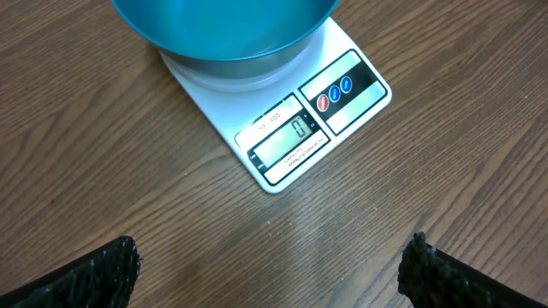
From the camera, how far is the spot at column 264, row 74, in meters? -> about 0.221 meters
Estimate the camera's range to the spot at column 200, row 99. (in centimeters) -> about 24.6 centimeters
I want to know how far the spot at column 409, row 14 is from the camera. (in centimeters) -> about 29.4 centimeters
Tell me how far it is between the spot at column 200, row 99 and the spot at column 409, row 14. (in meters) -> about 0.237 meters
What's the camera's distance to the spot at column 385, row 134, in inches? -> about 10.5 inches
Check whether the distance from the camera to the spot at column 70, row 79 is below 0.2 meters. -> no
